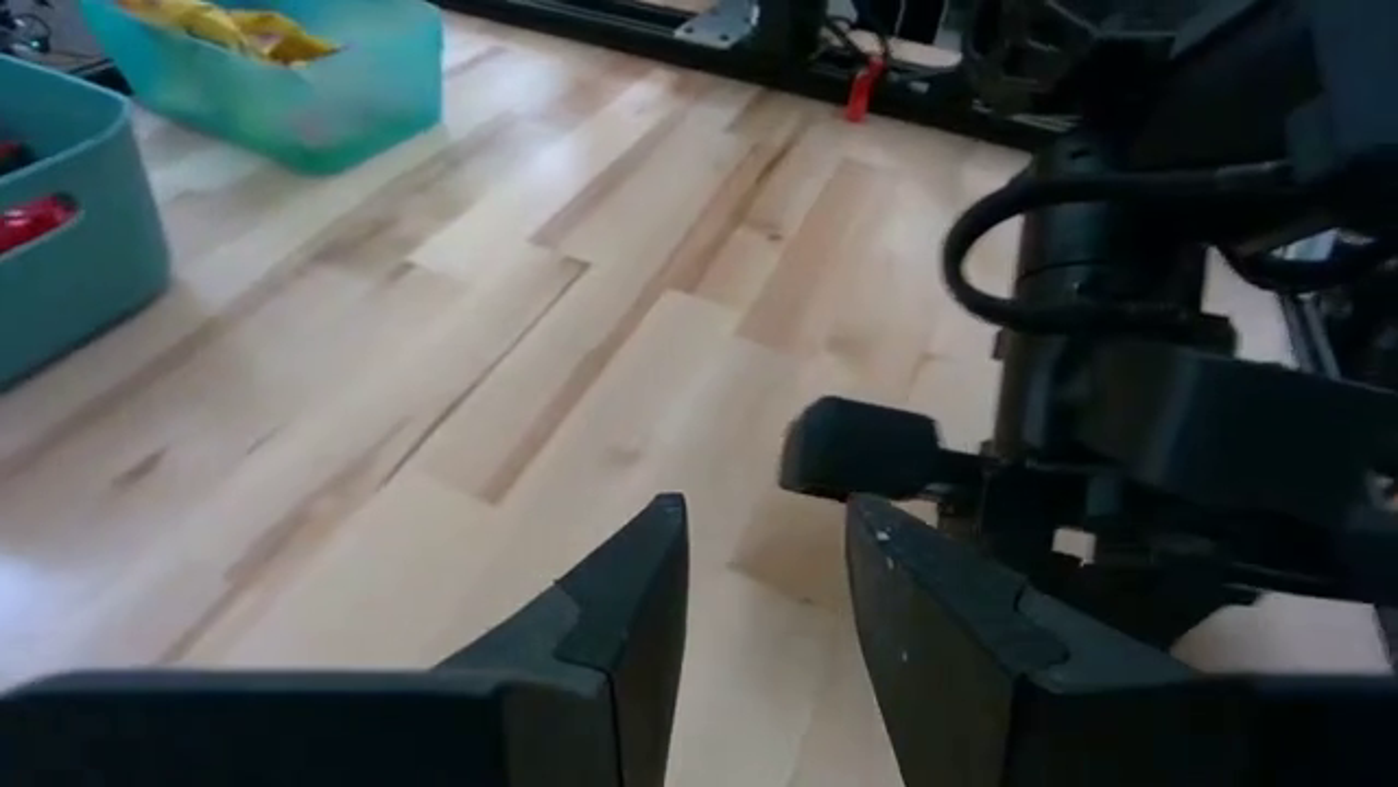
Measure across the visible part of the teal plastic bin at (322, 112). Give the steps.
Physical size ≈ 18.7 cm
Edges: (132, 87), (440, 87)
Size in the image = 440 - 132 = 308 px
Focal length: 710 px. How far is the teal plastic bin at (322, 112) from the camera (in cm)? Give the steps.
Depth = focal length * physical size / size in the image = 710 * 18.7 / 308 = 43.1 cm
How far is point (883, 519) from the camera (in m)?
0.095
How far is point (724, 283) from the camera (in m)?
0.378
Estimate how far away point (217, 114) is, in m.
0.422
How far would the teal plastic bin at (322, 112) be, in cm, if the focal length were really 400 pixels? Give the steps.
Depth = focal length * physical size / size in the image = 400 * 18.7 / 308 = 24.3 cm
